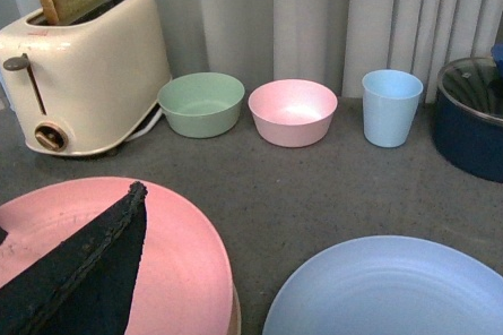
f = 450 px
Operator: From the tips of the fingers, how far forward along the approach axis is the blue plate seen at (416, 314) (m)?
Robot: The blue plate seen at (416, 314): 0.160m.
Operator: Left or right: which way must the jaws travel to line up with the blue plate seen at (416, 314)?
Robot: The answer is right.
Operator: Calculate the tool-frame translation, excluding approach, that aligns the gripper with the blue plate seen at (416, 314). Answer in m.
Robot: It's 0.095m to the right and 0.269m down in the gripper's frame.
